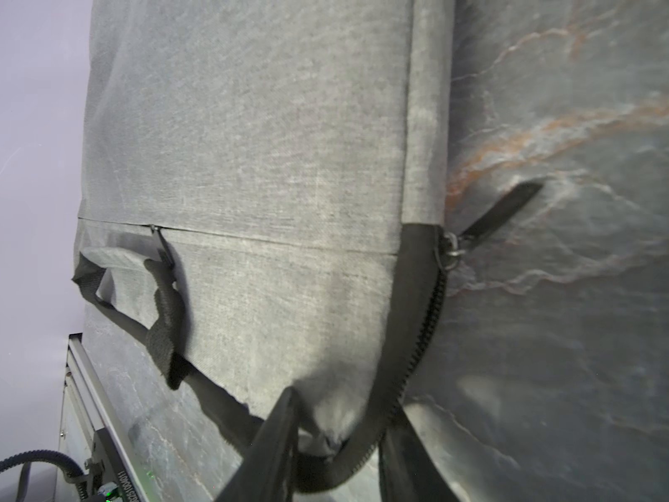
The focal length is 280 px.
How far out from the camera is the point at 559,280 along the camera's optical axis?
0.080 meters

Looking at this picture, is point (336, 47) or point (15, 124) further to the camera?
point (15, 124)

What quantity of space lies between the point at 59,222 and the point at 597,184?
1.974 feet

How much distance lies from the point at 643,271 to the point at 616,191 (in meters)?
0.020

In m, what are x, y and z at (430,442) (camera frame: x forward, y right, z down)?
(0.102, 0.034, 0.064)

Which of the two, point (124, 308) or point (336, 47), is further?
point (124, 308)

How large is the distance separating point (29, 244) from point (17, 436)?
336 millimetres

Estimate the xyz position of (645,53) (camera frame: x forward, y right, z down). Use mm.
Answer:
(71, 78, -46)

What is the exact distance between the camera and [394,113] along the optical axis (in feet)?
0.276

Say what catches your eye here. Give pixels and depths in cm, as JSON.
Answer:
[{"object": "grey laptop bag", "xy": [257, 174], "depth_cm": 10.3}, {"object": "black zipper", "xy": [426, 331], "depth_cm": 9.4}]

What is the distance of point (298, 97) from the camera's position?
0.089 metres

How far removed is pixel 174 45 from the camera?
137mm

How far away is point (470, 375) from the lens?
0.094 m

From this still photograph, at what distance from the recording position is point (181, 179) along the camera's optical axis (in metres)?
0.138

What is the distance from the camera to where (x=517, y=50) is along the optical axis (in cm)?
8.7

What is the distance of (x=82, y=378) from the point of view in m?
0.401

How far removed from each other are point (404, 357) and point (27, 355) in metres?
0.654

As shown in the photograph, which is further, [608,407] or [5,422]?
[5,422]
